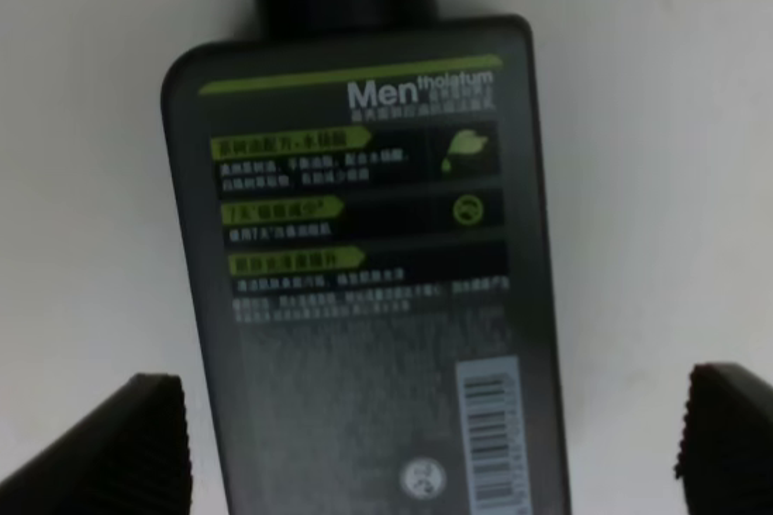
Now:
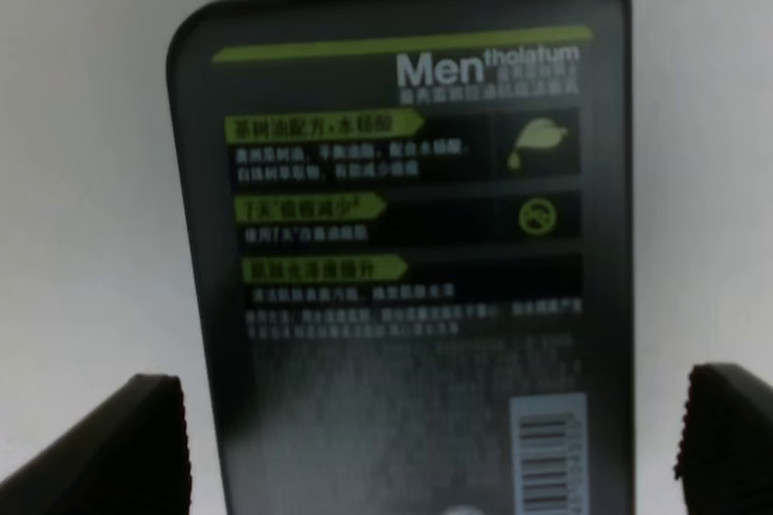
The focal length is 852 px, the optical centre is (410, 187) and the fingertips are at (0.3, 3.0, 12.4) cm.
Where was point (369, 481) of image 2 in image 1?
[342, 442]
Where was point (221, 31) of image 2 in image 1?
[207, 69]
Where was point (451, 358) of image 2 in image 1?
[404, 331]
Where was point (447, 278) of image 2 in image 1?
[398, 264]
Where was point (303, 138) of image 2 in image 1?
[274, 153]
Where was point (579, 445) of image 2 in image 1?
[514, 400]
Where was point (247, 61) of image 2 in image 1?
[227, 92]
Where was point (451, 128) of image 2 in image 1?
[394, 140]
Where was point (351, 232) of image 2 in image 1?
[317, 229]
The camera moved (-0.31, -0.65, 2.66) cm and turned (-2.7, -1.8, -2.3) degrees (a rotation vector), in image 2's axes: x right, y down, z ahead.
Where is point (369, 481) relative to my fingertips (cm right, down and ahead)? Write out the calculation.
Same point in image 1: (342, 442)
Lens distortion: small
Without the rotation = (342, 442) rotated by (2.7, 1.8, 2.3) degrees = (360, 396)
Disparity in y = 396 − 481 = -85 px
Pixels from centre = 396 − 187 = 209 px
Depth = (focal length × move down − pixels from centre × move ahead) ÷ disparity = (852 × (-0.65) − 209 × 2.66) ÷ (-85) = (-553.8 − 555.94) ÷ (-85) = -1109.74 ÷ (-85) = 13.1 cm
Right of the camera = (x − centre x) × depth ÷ focal length = (369 − 410) × 13.1 ÷ 852 = -0.6 cm
Down from the camera = (y − centre y) × depth ÷ focal length = (481 − 187) × 13.1 ÷ 852 = 4.5 cm
From the fingertips = (right, down, depth) − fingertips = (-0.6, 4.5, 13.1) − (0.3, 3.0, 12.4) = (-0.9, 1.5, 0.7) cm
Would closing now pinch that exact spot? maybe
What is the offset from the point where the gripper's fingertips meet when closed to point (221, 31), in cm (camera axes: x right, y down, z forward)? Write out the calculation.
Same point in image 1: (207, 69)
Lens distortion: small
Without the rotation = (207, 69) rotated by (2.7, 1.8, 2.3) degrees = (239, 21)
Disparity in x = 239 − 221 = 18 px
Pixels from centre = 239 − 410 = -171 px
Depth = (focal length × move right − pixels from centre × move ahead) ÷ disparity = (852 × (-0.31) − (-171) × 2.66) ÷ 18 = (-264.12 − (-454.86)) ÷ 18 = 190.74 ÷ 18 = 10.6 cm
Right of the camera = (x − centre x) × depth ÷ focal length = (221 − 410) × 10.6 ÷ 852 = -2.4 cm
Down from the camera = (y − centre y) × depth ÷ focal length = (31 − 187) × 10.6 ÷ 852 = -1.9 cm
From the fingertips = (right, down, depth) − fingertips = (-2.4, -1.9, 10.6) − (0.3, 3.0, 12.4) = (-2.7, -4.9, -1.8) cm
Would closing now pinch that exact spot? no
